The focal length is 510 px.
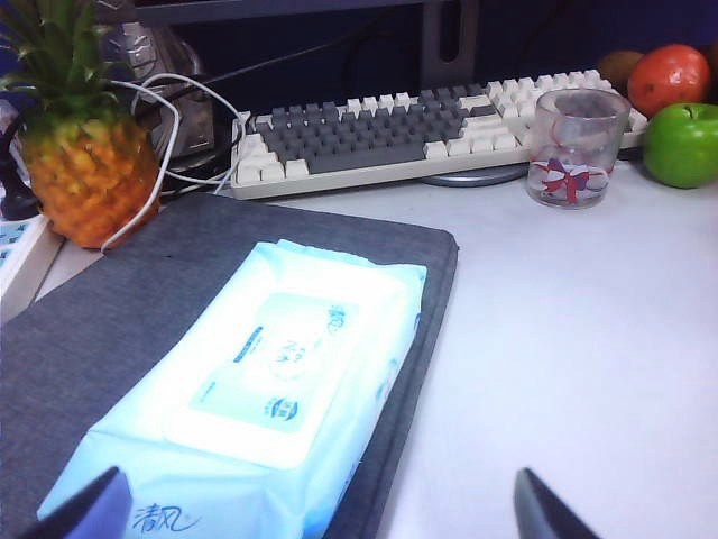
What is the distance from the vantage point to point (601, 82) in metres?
0.592

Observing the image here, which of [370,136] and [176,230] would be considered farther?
[370,136]

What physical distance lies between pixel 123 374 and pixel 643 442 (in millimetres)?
310

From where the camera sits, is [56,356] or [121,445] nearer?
[121,445]

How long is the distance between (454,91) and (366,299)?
0.387 metres

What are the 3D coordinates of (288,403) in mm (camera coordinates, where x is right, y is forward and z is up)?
(-37, 238, -62)

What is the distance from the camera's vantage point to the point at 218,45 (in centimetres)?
56.7

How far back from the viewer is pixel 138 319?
13.95 inches

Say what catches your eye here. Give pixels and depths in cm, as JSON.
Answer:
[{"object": "keyboard", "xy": [381, 135], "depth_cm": 53.7}, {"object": "dark grey mat", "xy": [136, 304], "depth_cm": 36.5}]

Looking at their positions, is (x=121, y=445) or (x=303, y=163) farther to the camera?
(x=303, y=163)

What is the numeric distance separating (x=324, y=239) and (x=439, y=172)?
16.7 centimetres

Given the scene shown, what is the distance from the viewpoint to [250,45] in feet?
1.889

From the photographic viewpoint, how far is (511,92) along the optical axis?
0.588 metres

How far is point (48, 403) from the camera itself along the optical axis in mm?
302

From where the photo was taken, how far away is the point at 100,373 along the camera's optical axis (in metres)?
0.319

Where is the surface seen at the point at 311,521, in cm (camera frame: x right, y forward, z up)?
(-2.3, 20.9, -10.2)

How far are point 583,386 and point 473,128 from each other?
316 millimetres

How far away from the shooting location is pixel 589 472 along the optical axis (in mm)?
277
